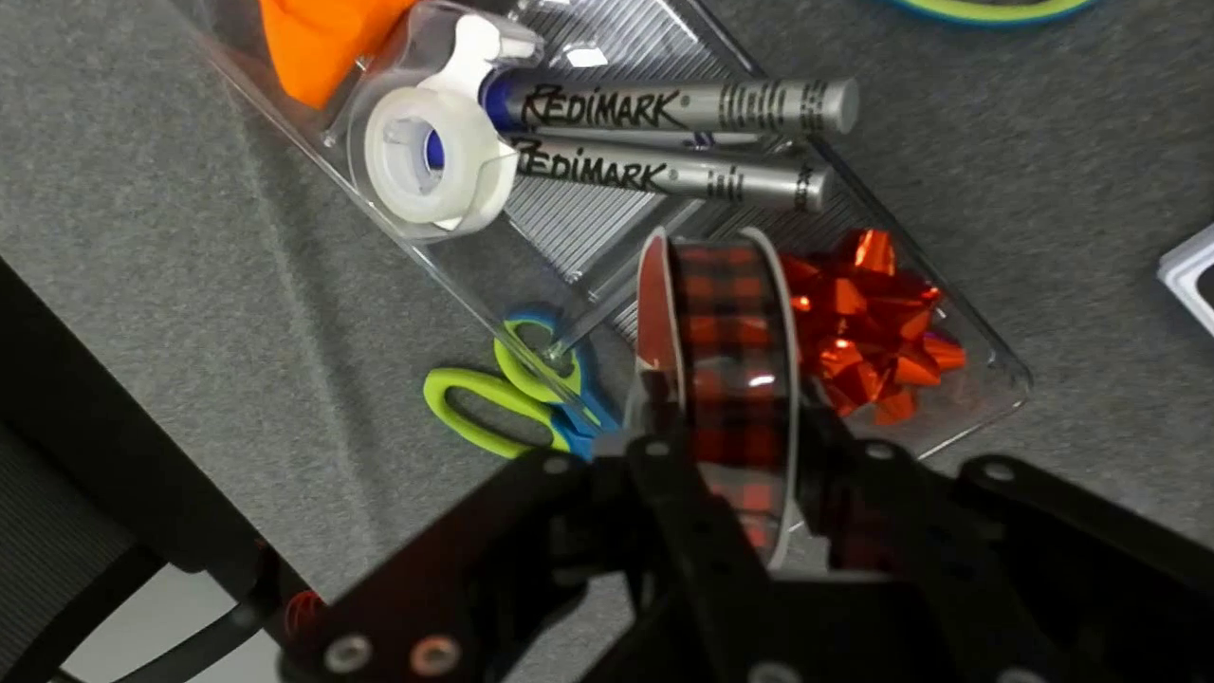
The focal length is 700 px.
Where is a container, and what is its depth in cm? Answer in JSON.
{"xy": [565, 233], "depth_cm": 29.5}
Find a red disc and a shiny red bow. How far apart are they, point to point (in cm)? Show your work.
Red disc: pixel (729, 304), depth ≈ 16.6 cm
Shiny red bow: pixel (877, 333), depth ≈ 21.1 cm
Offset in the image plane ≈ 5.3 cm
Depth offset = 21.1 − 16.6 = 4.5 cm
Straight-line distance = √(offset in the image plane² + depth offset²) = √(5.3² + 4.5²) = 7.0 cm
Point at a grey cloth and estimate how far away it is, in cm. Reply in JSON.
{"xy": [238, 312], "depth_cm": 36.8}
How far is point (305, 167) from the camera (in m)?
0.317
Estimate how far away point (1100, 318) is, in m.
0.259
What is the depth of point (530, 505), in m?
0.108
